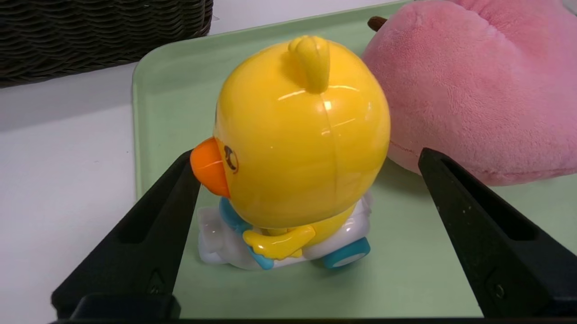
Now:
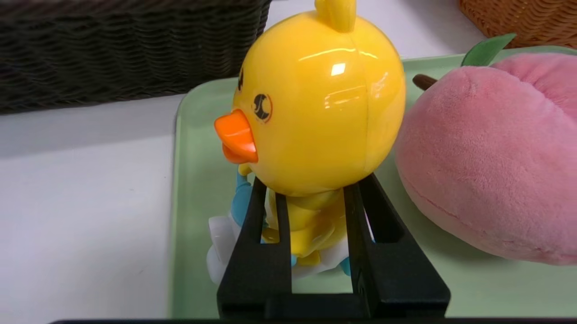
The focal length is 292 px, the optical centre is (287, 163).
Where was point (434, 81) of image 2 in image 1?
[385, 20]
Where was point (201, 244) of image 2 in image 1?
hidden
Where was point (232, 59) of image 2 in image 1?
[183, 18]
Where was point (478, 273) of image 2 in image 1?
hidden
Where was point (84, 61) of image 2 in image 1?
[17, 30]
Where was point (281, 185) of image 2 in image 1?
moved
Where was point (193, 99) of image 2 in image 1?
[147, 65]
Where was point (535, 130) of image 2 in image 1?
[478, 56]
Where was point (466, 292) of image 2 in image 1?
[428, 223]
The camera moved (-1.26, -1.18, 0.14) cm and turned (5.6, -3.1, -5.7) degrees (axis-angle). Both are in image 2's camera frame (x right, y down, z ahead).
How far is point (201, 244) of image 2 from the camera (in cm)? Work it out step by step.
Match in image 1: hidden, so can't triangulate
Estimated depth ≈ 17.5 cm
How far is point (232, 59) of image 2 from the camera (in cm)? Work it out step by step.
Match in image 1: (183, 18)
Lens distortion: small
Corrected for the turn = (183, 18) rotated by (-5.6, 3.1, 5.7) degrees = (217, 46)
Shift in x = 217 - 232 = -15 px
Pixels from centre = 217 - 287 = -70 px
Depth = (focal length × move right - pixels from centre × move ahead) / shift = (292 × (-1.26) - (-70) × 0.14) / (-15) = (-367.92 - (-9.8)) / (-15) = -358.12 / (-15) = 23.9 cm
